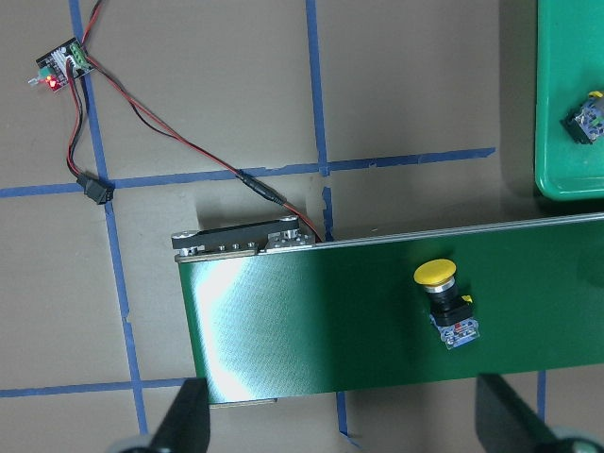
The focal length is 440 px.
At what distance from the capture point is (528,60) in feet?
1.484

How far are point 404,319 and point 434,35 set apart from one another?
0.949ft

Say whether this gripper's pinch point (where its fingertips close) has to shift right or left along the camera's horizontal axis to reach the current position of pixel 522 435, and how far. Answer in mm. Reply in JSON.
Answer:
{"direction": "right", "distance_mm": 44}

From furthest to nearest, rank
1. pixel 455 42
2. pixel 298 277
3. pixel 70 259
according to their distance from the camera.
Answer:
pixel 70 259 → pixel 455 42 → pixel 298 277

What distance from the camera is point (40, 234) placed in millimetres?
487

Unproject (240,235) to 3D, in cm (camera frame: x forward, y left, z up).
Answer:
(42.8, 6.3, -0.7)

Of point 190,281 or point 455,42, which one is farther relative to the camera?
point 455,42

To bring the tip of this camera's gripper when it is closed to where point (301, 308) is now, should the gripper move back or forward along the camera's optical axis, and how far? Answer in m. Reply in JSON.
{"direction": "forward", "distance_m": 0.263}

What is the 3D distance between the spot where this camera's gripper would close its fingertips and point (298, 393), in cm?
29.7

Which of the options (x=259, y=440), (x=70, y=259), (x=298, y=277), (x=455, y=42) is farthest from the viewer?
(x=259, y=440)

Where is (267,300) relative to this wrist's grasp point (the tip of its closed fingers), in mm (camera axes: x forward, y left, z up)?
(262, 48, -12)

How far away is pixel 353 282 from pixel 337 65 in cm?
22.4

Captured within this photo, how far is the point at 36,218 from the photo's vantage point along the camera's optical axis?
1.588ft

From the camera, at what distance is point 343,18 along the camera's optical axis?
0.445 metres

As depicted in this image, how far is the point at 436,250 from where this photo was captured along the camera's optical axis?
1.358 feet

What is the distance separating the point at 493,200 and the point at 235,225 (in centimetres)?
28.4

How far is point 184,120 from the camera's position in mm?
464

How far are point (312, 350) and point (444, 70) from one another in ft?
1.039

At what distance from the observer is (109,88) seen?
1.504 ft

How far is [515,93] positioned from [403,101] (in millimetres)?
118

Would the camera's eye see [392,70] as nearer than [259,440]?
Yes

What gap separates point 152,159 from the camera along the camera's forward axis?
47.2cm

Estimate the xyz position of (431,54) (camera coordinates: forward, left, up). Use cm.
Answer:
(45.1, -13.1, 18.0)

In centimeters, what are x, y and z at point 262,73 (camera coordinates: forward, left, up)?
(45.5, 4.3, 16.1)

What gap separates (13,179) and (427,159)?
17.70 inches

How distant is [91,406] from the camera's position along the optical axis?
525 millimetres

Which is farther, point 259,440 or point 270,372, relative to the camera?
point 259,440
